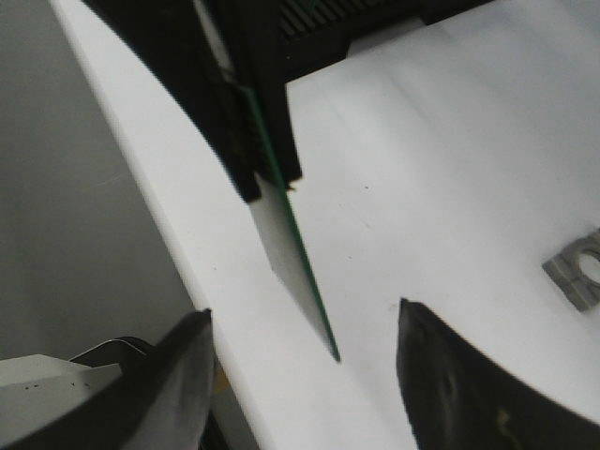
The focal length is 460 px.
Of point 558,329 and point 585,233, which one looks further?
point 585,233

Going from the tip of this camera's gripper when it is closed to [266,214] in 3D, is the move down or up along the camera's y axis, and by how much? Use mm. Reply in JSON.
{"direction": "up", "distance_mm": 32}

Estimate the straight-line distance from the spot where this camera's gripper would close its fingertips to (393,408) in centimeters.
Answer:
18.0

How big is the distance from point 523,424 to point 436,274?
0.816 feet

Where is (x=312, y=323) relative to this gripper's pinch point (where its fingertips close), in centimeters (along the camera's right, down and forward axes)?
(0.3, 0.7, 4.7)

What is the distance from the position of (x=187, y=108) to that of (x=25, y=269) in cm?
121.1

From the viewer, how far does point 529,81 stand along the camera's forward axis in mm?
387

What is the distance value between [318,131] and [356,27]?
0.321 ft

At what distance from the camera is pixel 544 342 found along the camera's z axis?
0.955 ft

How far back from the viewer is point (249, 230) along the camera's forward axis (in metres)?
0.314

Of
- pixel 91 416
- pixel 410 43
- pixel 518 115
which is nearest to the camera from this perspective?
pixel 91 416

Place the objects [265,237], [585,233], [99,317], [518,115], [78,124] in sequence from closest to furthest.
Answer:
[265,237]
[585,233]
[518,115]
[99,317]
[78,124]

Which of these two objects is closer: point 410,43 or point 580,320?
point 580,320

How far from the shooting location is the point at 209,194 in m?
0.325

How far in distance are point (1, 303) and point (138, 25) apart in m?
1.213

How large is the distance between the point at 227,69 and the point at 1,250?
4.167 feet

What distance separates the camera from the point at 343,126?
1.176 ft

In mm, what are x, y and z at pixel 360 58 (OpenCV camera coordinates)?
(48, -133, 390)

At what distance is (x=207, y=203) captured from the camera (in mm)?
321

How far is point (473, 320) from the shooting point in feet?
0.968

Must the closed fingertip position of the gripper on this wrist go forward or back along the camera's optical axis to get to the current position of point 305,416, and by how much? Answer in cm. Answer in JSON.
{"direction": "forward", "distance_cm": 14.7}

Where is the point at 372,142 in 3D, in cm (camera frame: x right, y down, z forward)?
(5.3, -5.6, 35.3)

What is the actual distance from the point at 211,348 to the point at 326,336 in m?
0.047

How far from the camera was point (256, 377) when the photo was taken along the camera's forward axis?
0.892 feet

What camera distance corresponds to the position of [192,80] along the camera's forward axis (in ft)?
0.319

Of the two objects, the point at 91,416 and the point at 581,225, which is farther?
the point at 581,225

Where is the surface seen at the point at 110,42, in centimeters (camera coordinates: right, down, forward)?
(-16.0, -14.3, 38.4)
